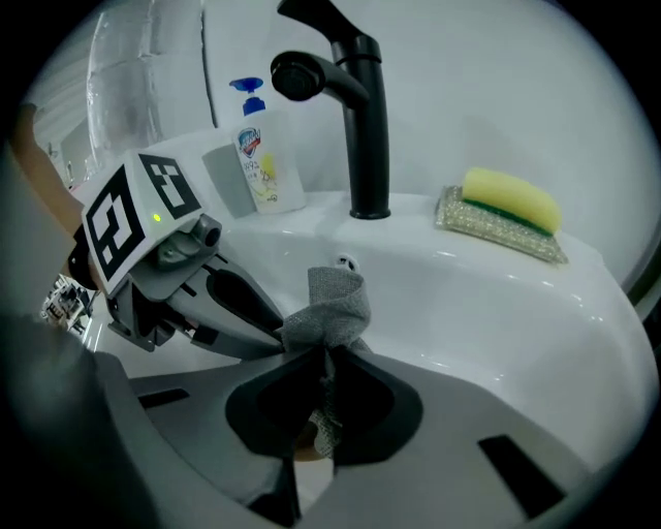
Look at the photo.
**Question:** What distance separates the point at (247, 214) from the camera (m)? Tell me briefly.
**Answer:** In camera coordinates, the point at (247, 214) has a depth of 0.263 m.

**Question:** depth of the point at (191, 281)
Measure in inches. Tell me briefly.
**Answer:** Looking through the camera, the point at (191, 281) is about 3.7 in away.

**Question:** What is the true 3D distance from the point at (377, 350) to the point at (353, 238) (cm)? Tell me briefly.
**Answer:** Measured in 3D, the distance from the point at (377, 350) to the point at (353, 238) is 12.6 cm.

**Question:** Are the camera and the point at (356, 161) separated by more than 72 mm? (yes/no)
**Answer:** yes

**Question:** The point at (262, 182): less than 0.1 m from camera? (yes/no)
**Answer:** no

